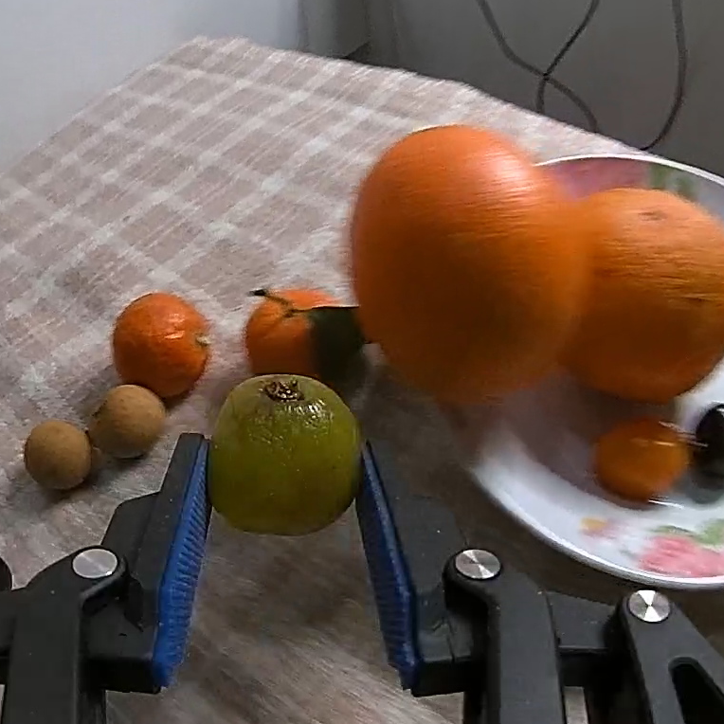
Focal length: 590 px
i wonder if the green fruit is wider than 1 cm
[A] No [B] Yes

[B] Yes

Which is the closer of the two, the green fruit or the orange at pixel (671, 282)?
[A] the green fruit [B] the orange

[A] the green fruit

